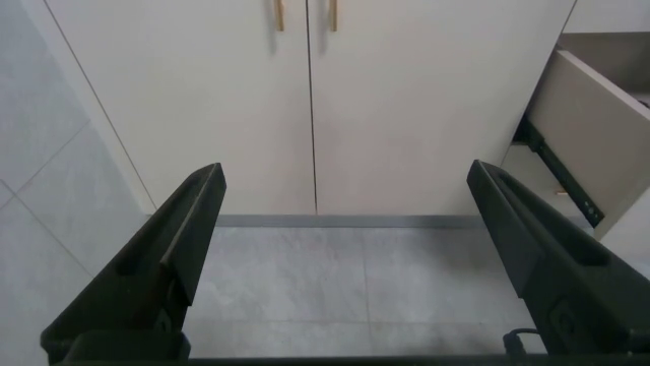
* **the point at (149, 190) distance from viewpoint:** 71.1 cm
* **camera-to-point at (50, 188) distance:** 50.0 cm
* **depth reading for the point at (327, 275):** 79.5 cm
* **camera proximity the point at (109, 229) vs the point at (246, 299):** The point at (109, 229)
* **estimated 3D distance, the point at (246, 299) to the point at (327, 275):** 19.6 cm
* **3D distance between the point at (584, 186) and the point at (109, 229):** 81.8 cm
* **the point at (584, 186) distance to camera:** 47.4 cm
